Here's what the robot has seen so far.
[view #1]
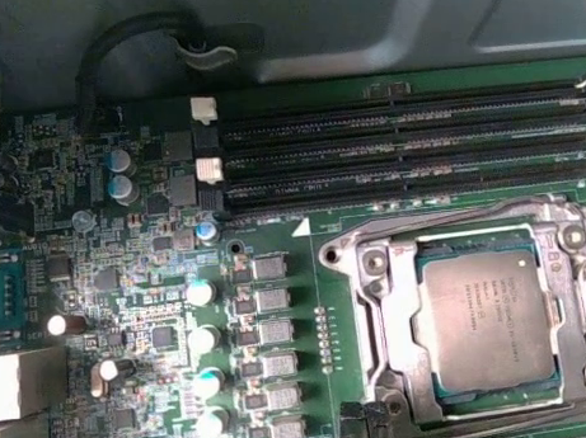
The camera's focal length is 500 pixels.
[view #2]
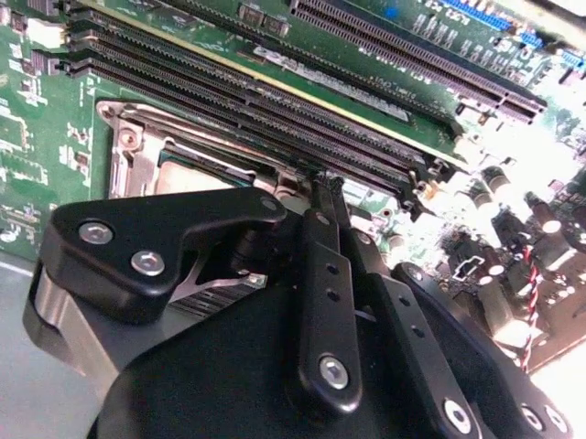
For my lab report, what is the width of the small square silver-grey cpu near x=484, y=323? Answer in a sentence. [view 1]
A gripper closing on the small square silver-grey cpu near x=484, y=323 needs an opening of about 4.5 cm.
